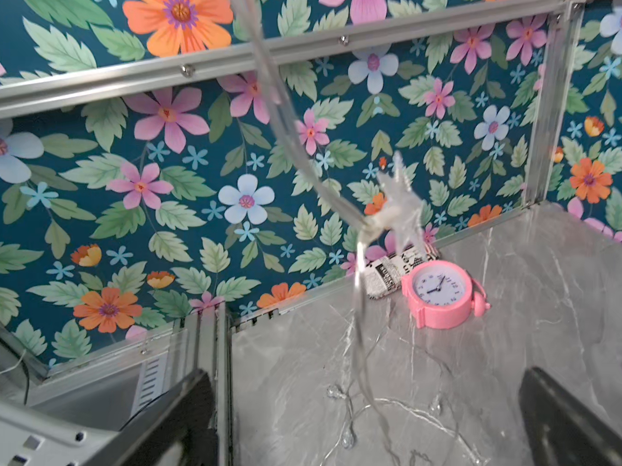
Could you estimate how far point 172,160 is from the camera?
1.587ft

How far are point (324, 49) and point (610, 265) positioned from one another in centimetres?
58.3

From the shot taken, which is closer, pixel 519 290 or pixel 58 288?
pixel 519 290

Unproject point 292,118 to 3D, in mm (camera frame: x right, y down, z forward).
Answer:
(-25, -172, 490)

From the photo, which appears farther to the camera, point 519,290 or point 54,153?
point 519,290

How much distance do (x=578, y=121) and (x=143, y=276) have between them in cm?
84.9

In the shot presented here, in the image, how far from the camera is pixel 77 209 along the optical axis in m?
0.491

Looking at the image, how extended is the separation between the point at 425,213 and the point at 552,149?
0.315 m

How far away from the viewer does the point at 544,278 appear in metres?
0.488

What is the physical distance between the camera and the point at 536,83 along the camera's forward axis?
1.818 ft

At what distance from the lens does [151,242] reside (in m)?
0.542

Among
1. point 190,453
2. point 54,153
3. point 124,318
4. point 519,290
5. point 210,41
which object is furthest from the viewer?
point 124,318

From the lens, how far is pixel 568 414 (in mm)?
66

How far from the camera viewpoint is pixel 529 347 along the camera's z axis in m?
0.412

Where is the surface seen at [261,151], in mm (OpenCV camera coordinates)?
(-75, -124, 506)

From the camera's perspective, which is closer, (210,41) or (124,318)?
(210,41)

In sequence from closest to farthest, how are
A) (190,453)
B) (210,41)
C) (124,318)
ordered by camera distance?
(190,453), (210,41), (124,318)

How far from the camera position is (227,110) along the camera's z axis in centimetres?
46.4

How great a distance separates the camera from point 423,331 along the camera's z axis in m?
0.479

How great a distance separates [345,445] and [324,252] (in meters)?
0.313

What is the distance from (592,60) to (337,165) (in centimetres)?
49.9

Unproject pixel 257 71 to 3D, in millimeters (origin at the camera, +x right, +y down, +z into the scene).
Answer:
(-72, -213, 438)

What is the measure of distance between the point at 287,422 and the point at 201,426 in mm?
375
